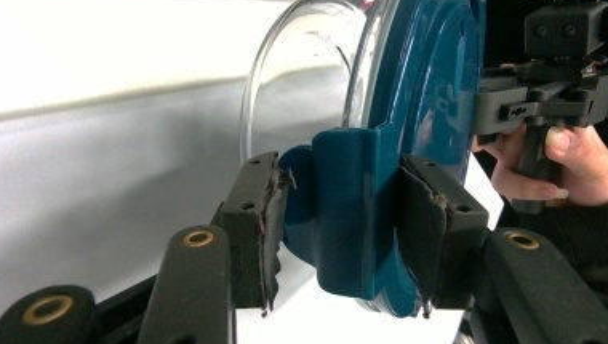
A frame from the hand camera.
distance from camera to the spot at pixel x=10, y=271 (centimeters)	13.9
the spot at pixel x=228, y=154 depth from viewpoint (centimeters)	23.5
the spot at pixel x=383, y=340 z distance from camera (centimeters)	24.5
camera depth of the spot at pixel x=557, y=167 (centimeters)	24.2
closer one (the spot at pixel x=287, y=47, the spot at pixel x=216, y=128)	spot at pixel x=287, y=47
